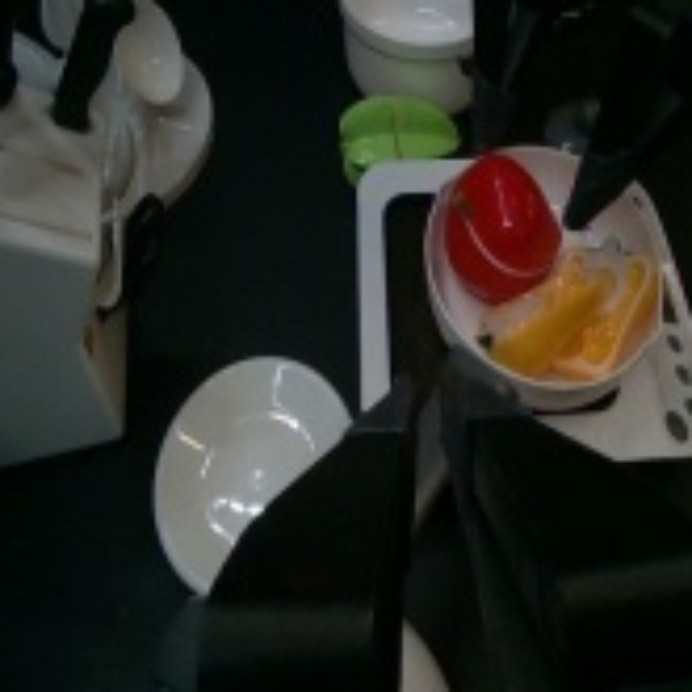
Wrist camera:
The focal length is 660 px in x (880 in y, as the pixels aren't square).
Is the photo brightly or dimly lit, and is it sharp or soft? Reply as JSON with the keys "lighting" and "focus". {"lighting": "dim", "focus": "soft"}
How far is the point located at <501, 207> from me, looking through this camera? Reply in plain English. Roughly 12.0 inches.
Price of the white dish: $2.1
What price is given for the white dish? The price is $2.1.
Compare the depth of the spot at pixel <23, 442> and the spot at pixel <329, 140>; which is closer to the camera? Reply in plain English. The closer one is the spot at pixel <23, 442>.
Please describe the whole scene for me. A dark surface holds several kitchen items, including an empty white dish and a bowl with a glossy red item and yellow pieces in it. A block with black-handled utensils stands on the left, and a bright green object sits near a white pot at the top. Black gripper fingers reach in from the bottom of the view.
